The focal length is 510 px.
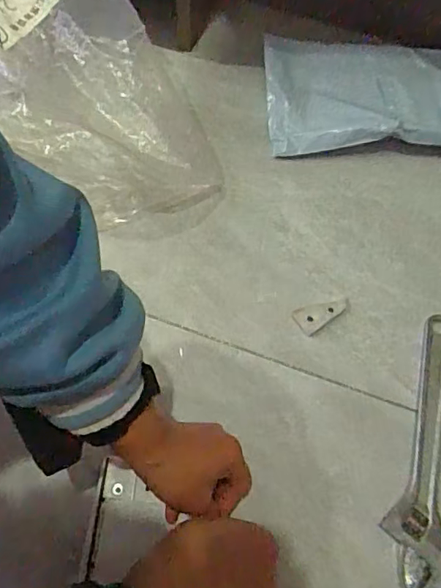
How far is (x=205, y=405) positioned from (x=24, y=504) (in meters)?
0.177

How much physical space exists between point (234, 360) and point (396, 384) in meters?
0.156

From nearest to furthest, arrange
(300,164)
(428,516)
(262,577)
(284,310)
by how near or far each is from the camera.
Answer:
(262,577)
(428,516)
(284,310)
(300,164)

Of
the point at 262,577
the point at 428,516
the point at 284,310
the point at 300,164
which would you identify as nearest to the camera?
the point at 262,577

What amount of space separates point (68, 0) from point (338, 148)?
1.173ft

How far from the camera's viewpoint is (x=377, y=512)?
1.480 ft

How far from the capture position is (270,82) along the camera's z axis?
61.5 cm

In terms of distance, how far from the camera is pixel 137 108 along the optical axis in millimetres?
529

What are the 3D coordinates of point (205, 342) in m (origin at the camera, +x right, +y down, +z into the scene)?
(-0.015, 0.047, 0.505)

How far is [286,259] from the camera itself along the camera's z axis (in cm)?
54.3

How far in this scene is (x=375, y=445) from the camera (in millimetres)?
470

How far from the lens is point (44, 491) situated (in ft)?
1.478

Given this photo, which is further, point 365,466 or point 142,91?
point 142,91

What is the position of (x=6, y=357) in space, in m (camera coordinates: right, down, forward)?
(-0.106, 0.031, 0.251)

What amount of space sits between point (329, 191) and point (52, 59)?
34.8 cm

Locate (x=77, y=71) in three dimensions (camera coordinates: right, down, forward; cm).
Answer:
(-15.9, -24.8, 54.6)

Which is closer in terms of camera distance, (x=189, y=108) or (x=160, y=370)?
(x=160, y=370)

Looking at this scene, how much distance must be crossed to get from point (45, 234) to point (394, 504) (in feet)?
1.240

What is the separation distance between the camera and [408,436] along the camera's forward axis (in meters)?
0.474

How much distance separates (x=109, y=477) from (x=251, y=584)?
158 mm

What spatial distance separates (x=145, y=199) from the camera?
1.834 ft

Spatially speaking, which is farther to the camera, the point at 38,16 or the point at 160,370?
the point at 38,16

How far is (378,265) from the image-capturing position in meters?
0.552
